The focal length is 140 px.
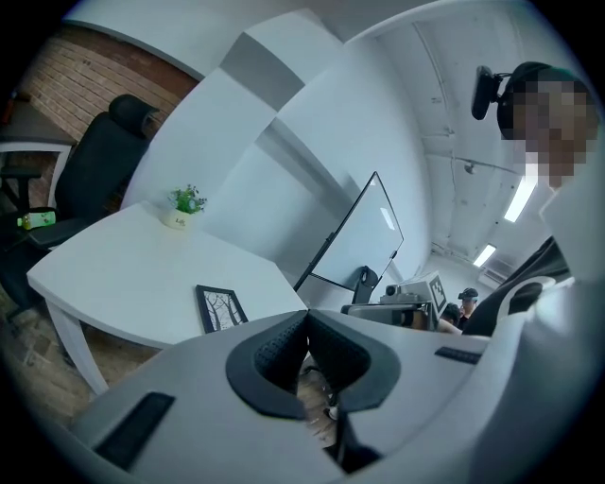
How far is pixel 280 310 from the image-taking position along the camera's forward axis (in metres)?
0.49

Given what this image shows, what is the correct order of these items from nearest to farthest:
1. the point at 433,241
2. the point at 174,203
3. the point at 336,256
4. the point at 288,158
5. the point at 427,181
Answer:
the point at 174,203 < the point at 288,158 < the point at 336,256 < the point at 427,181 < the point at 433,241

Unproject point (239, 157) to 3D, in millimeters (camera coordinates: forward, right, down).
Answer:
(614, -321, -409)

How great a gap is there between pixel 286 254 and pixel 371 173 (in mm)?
1086

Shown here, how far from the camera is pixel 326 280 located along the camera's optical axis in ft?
3.79

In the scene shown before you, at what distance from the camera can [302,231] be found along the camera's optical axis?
1.21 metres

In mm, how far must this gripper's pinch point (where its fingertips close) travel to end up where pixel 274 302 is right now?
463

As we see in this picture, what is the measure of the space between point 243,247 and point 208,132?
74.6 centimetres

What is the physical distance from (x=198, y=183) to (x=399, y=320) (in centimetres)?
83.1

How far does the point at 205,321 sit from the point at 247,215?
791mm

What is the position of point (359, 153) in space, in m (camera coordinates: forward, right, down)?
(1.044, 0.459, -0.722)

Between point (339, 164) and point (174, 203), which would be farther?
point (339, 164)

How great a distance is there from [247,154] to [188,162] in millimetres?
381

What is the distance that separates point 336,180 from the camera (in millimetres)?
1014

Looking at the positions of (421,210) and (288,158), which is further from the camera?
(421,210)

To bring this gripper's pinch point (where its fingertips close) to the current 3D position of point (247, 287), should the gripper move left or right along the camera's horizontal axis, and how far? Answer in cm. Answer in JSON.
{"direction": "left", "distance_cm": 21.7}

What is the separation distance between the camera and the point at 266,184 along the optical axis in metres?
0.92

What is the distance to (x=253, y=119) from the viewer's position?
1.875 ft

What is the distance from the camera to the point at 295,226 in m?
1.16

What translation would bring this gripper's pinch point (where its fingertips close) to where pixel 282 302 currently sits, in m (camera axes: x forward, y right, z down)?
(0.441, -0.100, 0.204)

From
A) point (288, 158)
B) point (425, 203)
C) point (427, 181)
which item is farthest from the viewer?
point (425, 203)

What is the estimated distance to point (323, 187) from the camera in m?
1.16

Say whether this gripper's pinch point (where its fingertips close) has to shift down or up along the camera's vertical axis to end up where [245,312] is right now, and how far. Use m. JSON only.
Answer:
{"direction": "down", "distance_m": 0.155}

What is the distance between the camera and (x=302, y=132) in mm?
758

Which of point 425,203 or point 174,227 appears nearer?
point 174,227

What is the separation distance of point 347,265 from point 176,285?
3.866 ft

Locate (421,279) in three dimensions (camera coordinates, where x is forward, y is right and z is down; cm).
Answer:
(19.9, 19.8, 6.7)
